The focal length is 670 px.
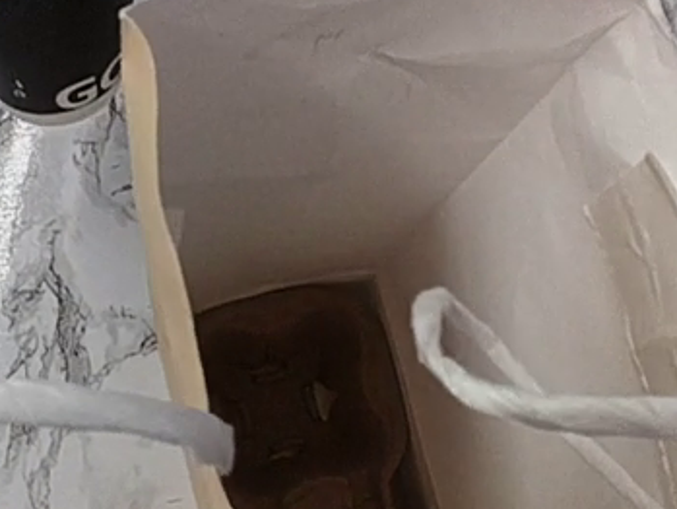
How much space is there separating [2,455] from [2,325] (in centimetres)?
7.0

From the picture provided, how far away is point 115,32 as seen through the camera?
0.768 ft

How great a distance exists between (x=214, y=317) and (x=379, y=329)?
0.084 meters

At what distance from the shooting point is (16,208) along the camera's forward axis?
345 millimetres

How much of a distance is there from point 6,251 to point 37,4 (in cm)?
18.6

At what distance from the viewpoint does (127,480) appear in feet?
1.037

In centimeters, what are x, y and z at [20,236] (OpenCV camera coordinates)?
(-17.5, -1.2, 34.1)

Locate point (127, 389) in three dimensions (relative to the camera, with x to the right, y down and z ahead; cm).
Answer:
(-11.0, 7.0, 33.1)

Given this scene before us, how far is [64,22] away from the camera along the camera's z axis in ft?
0.676

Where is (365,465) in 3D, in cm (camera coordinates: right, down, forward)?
(1.5, 10.4, 32.0)

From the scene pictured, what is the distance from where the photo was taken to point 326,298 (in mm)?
340

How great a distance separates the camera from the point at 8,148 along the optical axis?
35.4 centimetres

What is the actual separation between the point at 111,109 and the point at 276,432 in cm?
21.0

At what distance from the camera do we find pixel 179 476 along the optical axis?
12.74 inches

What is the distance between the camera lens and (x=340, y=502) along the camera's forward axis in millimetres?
313

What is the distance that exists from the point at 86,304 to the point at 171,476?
0.102 m

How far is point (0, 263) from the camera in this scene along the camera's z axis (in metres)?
0.333

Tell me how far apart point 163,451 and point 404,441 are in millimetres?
124
